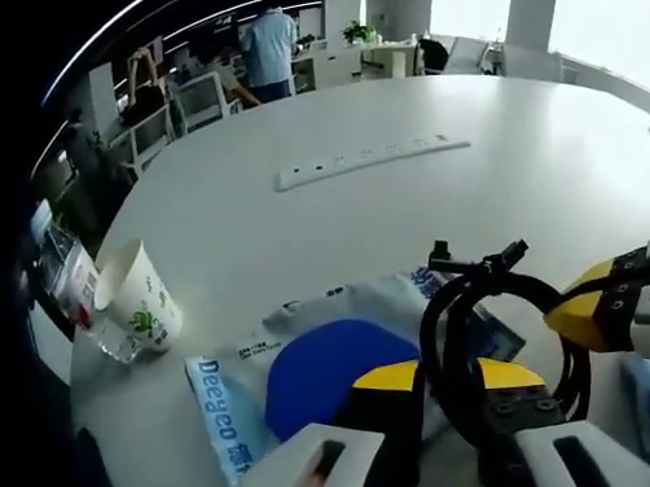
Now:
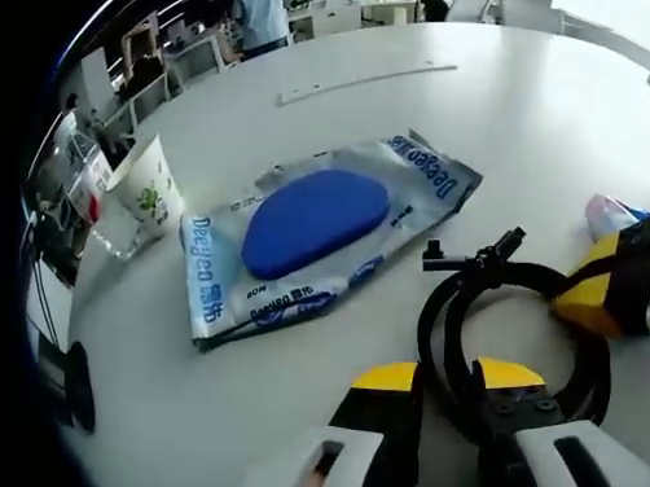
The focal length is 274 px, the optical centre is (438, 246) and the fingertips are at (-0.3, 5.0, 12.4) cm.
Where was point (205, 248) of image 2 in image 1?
[220, 401]
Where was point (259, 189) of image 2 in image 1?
[269, 333]
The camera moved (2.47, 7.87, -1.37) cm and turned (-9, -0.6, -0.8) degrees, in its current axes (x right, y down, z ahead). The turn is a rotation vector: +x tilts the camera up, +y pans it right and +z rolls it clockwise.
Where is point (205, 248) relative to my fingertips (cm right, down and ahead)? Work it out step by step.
Match in image 1: (220, 401)
Lens distortion: too large to triangulate
Depth by eye ≈ 14.4 cm
Right of the camera ≈ -16.8 cm
Down from the camera ≈ 0.2 cm
Offset = (right, down, depth) - fingertips = (-16.8, 0.2, 14.4) - (-0.3, 5.0, 12.4) = (-16.5, -4.8, 2.0) cm
Is that point where the fingertips would close? no
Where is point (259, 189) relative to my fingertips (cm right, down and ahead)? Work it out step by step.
Match in image 1: (269, 333)
Lens distortion: too large to triangulate
Depth by eye ≈ 18.4 cm
Right of the camera ≈ -14.4 cm
Down from the camera ≈ -4.6 cm
Offset = (right, down, depth) - fingertips = (-14.4, -4.6, 18.4) - (-0.3, 5.0, 12.4) = (-14.1, -9.6, 6.0) cm
Is that point where the fingertips would close? no
